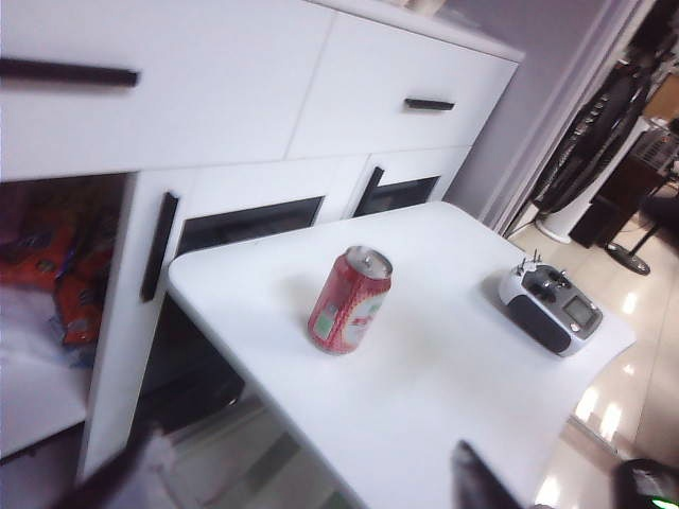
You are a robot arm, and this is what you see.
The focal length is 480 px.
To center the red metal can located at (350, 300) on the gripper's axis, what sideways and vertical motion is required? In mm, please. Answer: Shift 8 mm to the right and 197 mm down.
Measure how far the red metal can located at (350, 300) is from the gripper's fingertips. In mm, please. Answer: 393 mm from the fingertips.
